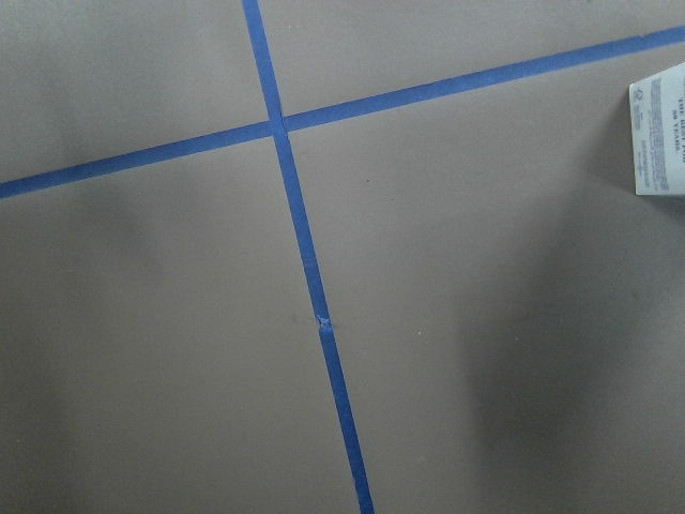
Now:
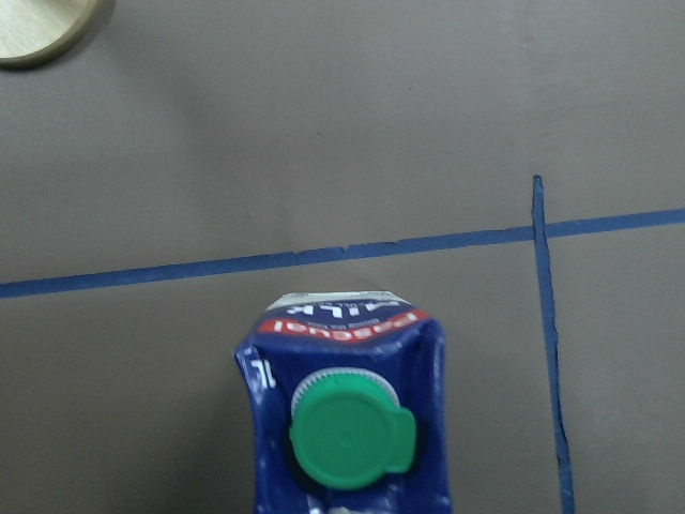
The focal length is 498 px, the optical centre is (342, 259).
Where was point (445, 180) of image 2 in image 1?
out of view
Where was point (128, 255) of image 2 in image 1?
[463, 59]
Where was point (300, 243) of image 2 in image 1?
[646, 25]
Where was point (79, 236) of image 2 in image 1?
[410, 44]
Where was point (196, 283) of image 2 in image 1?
[536, 81]
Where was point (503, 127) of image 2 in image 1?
out of view
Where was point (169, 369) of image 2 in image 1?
[513, 177]
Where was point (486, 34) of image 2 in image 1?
out of view
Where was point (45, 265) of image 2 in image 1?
[377, 80]
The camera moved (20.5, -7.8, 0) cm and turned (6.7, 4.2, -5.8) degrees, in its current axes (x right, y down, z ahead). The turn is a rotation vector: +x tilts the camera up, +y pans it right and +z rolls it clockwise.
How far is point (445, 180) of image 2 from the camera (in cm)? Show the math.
Same point in image 1: out of view, so can't triangulate
Depth: about 33.6 cm
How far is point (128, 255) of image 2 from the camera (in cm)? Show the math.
Same point in image 1: (463, 59)
Lens distortion: small
Corrected for the turn = (463, 59) rotated by (-6.7, -4.2, 5.8) degrees = (437, 137)
Shift in x = 437 - 128 = 309 px
Pixels from centre = 437 - 342 = 95 px
Depth = (focal length * move right - pixels from centre * move ahead) / shift = (498 * 20.5 - 95 * 0) / 309 = (10209 - 0) / 309 = 10209 / 309 = 33.0 cm
